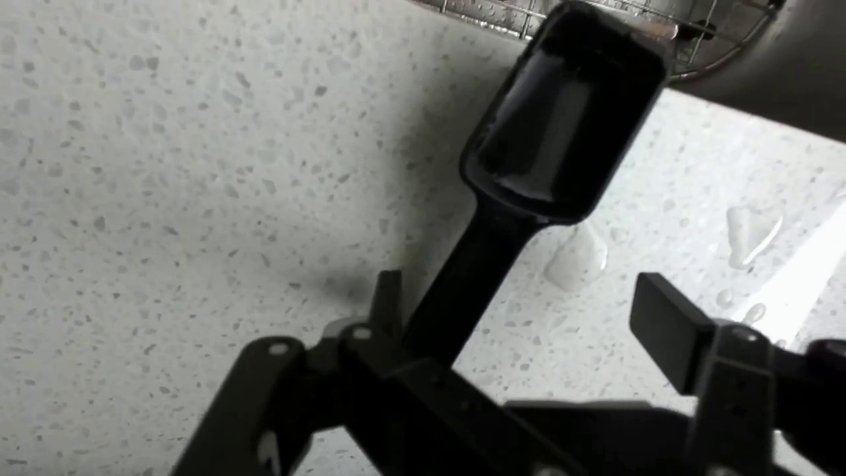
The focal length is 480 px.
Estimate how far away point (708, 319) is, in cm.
12.9
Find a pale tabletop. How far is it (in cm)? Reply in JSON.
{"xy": [165, 199], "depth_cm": 14.8}
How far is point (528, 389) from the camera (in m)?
0.20
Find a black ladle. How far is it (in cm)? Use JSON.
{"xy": [564, 132], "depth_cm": 13.3}
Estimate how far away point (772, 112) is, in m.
0.33
